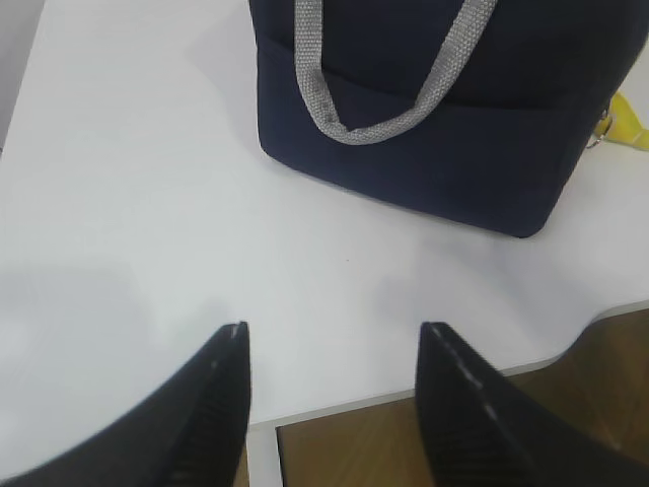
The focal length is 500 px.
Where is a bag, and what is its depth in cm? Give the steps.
Location: (436, 151)
Endpoints: (258, 119), (599, 119)
Apparent size = 599 - 258 = 341 px
Physical size ~ 21.3 cm
Distance from the camera = focal length * physical size / apparent size = 500 * 21.3 / 341 = 31.2 cm
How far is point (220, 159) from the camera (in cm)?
39.2
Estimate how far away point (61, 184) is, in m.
0.37
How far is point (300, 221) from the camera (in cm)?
35.5
